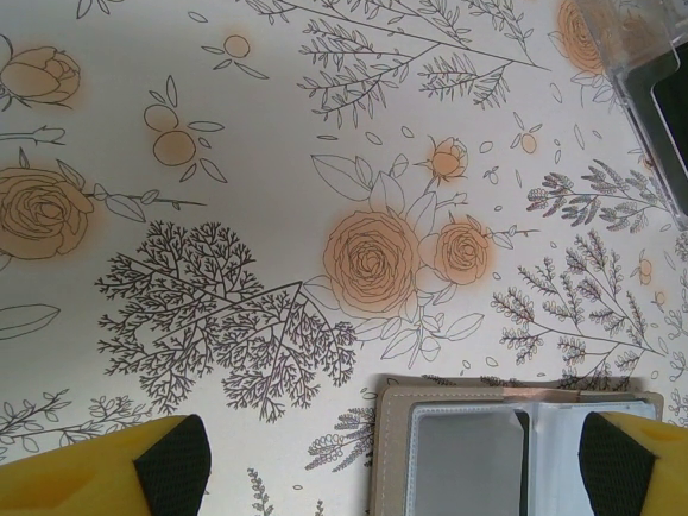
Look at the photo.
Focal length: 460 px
The approach-axis offset between the TCP and the grey-taupe card holder at (477, 472) is 5.8 cm.
The horizontal offset in the image from the tool tip to the grey-taupe card holder at (477, 472) is 3.4 cm right.
In the end effector frame, the vertical misalignment between the approach axis and the grey-taupe card holder at (477, 472) is 8.0 cm down.
